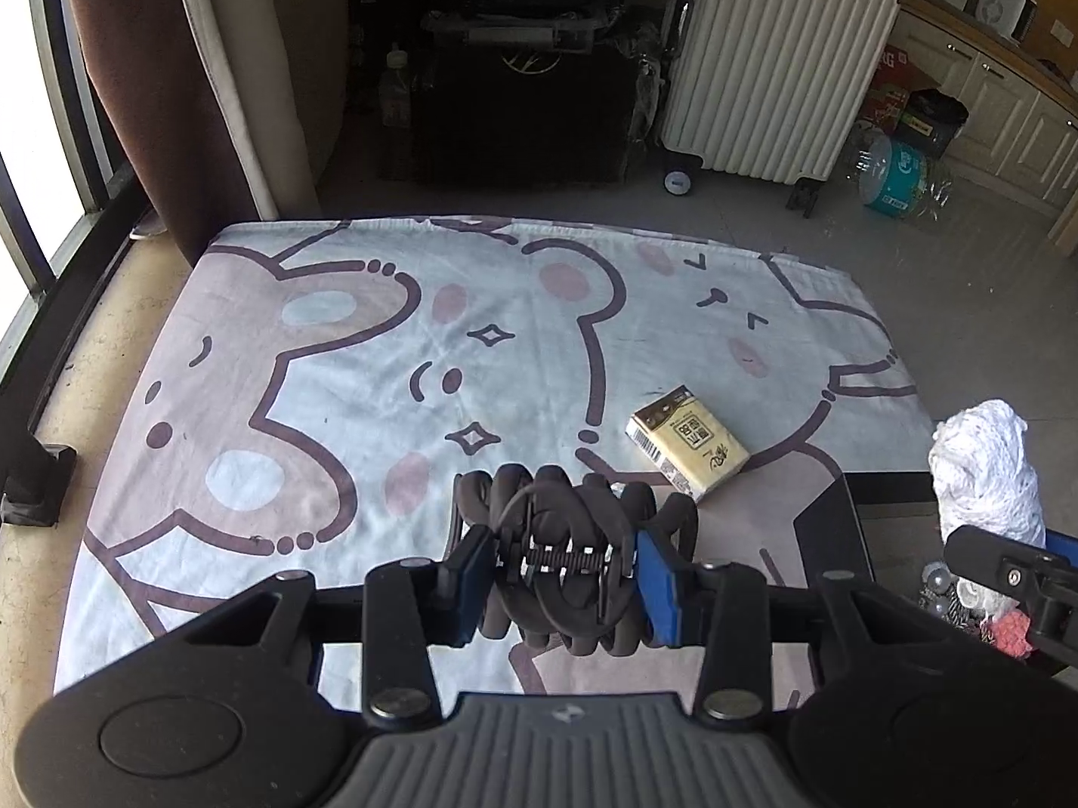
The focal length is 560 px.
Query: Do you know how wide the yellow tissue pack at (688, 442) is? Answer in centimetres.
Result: 7.9 centimetres
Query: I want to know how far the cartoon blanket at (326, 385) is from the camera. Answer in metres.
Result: 0.403 metres
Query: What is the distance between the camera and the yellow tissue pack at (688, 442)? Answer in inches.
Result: 15.1 inches
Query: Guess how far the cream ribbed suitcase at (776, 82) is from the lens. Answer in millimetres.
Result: 795 millimetres
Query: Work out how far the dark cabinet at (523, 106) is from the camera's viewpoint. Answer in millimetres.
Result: 761 millimetres
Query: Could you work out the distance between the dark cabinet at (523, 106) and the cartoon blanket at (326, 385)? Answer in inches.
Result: 22.7 inches
